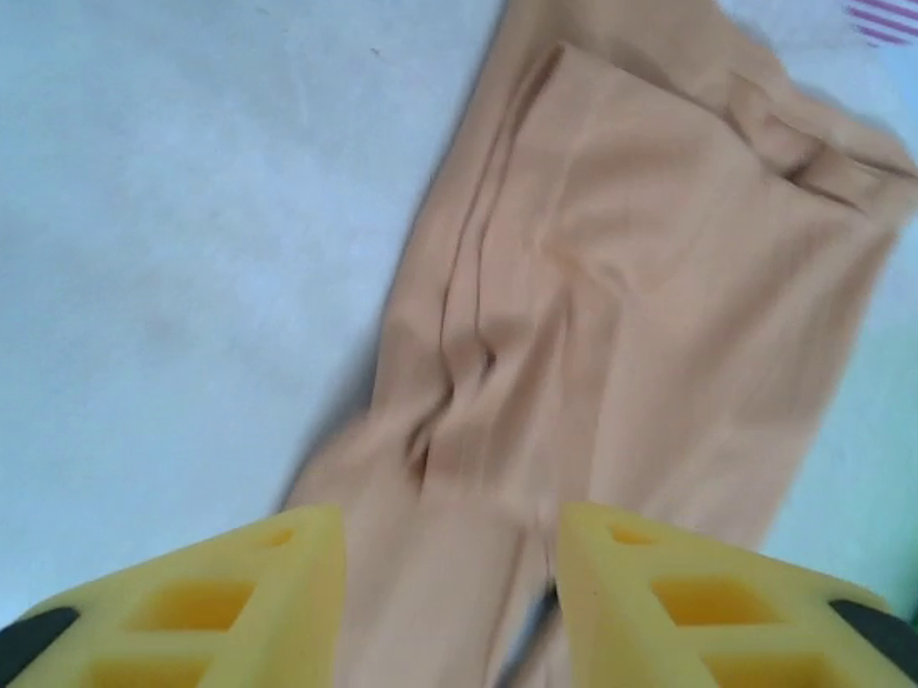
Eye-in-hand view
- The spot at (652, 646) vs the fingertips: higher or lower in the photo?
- In the photo, the spot at (652, 646) appears lower than the fingertips.
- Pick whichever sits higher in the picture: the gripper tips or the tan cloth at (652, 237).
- The tan cloth at (652, 237) is higher in the picture.
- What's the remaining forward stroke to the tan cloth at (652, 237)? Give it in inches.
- I'd say 5.6 inches.
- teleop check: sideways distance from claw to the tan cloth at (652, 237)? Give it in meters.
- Roughly 0.071 meters right.
